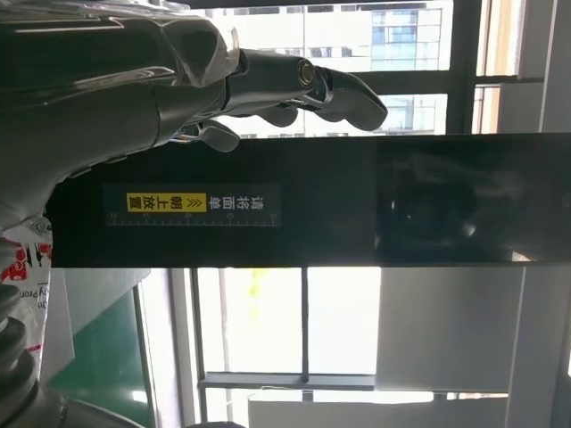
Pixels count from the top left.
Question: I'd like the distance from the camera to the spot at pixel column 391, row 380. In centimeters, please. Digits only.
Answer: 276.2

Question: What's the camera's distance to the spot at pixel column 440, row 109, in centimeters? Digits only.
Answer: 262.6

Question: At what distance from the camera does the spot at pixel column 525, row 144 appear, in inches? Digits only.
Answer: 16.0

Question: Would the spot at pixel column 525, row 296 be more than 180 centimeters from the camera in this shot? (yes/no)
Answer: yes

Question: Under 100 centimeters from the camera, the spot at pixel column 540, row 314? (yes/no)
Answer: no

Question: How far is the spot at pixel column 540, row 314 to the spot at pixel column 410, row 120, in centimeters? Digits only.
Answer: 152.9

